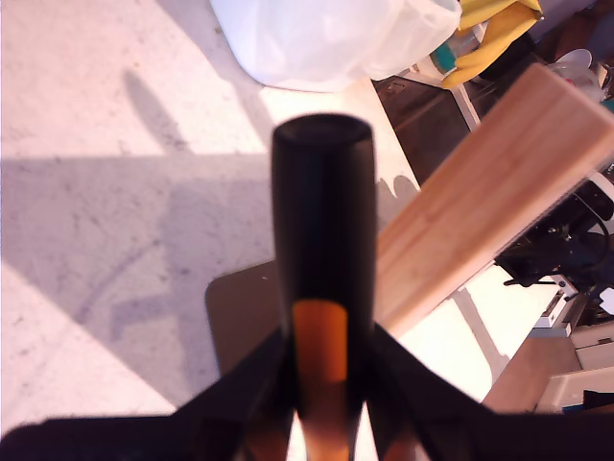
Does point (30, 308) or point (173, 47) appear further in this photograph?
point (173, 47)

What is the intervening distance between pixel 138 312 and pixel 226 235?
86 mm

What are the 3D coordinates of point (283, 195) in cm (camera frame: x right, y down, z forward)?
(-0.5, -0.7, 6.9)

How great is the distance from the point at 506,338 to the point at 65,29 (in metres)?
0.586

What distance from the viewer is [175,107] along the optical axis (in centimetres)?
32.0

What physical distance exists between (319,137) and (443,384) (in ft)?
0.188

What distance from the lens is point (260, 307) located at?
0.308 m

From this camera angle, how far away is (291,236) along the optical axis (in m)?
0.072

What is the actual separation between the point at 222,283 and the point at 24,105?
0.153 meters

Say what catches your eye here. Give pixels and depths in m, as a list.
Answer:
- round black handle [321,221]: 0.069 m

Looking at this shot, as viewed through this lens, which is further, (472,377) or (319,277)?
(472,377)

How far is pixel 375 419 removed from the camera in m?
0.110

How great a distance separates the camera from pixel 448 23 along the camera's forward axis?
387 mm

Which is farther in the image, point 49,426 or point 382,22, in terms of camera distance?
point 382,22

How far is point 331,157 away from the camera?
6.4 centimetres

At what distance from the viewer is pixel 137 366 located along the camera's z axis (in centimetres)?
23.9

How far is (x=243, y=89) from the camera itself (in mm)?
379

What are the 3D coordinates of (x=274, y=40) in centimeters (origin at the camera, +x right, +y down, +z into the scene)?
(-3.5, -16.0, 35.1)
